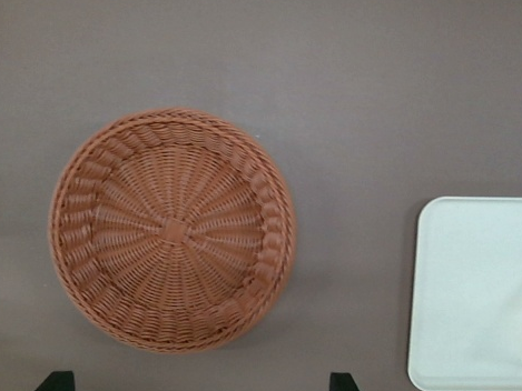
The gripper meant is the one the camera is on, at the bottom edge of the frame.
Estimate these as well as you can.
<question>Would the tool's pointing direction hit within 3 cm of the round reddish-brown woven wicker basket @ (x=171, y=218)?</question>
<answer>nope</answer>
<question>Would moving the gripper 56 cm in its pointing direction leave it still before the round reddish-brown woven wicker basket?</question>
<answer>nope</answer>
